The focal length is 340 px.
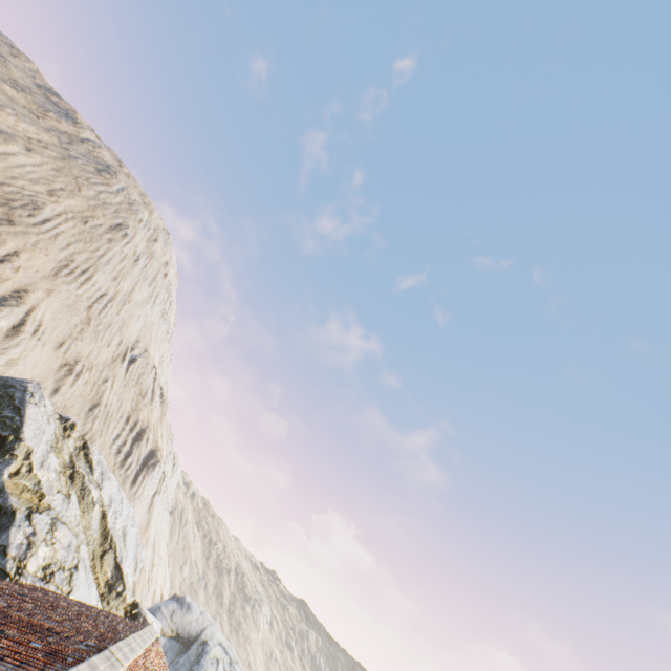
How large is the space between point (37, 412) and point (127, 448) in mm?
30260

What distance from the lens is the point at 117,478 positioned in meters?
37.0

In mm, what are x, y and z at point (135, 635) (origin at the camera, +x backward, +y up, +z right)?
(-8461, -7575, -5037)

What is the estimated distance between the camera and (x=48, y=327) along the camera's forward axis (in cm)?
3422

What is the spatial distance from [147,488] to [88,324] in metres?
21.4

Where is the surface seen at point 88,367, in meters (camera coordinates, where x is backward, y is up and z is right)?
(-39.06, -3.72, -28.75)

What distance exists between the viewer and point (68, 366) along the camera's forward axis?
35.4 meters

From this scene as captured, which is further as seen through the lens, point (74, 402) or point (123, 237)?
point (123, 237)

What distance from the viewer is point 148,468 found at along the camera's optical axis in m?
42.3

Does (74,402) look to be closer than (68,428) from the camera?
No

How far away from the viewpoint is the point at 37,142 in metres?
43.8

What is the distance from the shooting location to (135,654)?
7086mm

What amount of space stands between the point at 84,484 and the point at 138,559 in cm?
573

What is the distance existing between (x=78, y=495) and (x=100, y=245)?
43433 mm

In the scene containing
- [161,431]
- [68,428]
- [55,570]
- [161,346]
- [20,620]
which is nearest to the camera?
[20,620]

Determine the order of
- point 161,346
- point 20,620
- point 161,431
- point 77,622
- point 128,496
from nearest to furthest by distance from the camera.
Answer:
1. point 20,620
2. point 77,622
3. point 128,496
4. point 161,431
5. point 161,346

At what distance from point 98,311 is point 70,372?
1148 cm

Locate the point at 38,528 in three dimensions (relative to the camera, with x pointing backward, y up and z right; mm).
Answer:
(-12484, -7198, -11060)

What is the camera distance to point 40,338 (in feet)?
107

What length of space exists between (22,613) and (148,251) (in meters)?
68.0

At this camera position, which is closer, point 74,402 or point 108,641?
point 108,641

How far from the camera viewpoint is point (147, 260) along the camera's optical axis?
2472 inches

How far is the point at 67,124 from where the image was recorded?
186 feet
